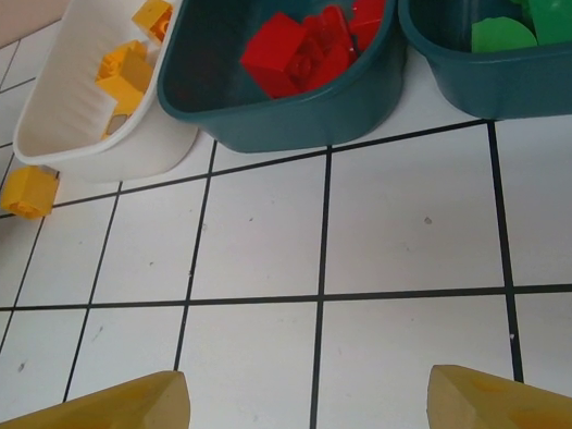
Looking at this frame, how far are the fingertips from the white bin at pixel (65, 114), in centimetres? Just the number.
40.3
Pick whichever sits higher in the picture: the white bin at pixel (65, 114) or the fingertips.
the white bin at pixel (65, 114)
